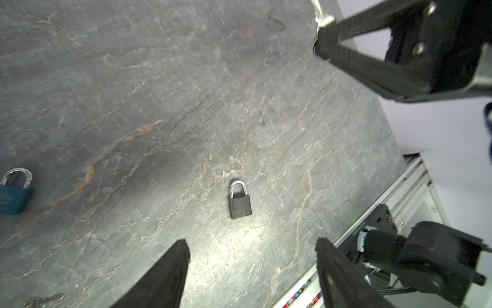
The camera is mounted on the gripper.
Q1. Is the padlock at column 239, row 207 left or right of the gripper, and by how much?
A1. left 1.1 cm

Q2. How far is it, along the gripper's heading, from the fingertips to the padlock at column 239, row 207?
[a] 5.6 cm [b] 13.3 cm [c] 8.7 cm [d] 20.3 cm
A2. [b] 13.3 cm

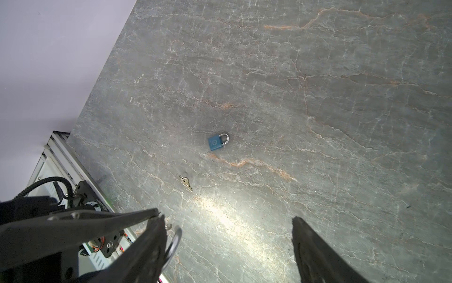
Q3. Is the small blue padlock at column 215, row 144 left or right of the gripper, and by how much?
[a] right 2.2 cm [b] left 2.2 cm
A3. [b] left 2.2 cm

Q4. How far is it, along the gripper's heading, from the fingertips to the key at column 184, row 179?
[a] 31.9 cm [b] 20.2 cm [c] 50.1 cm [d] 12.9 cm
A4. [b] 20.2 cm

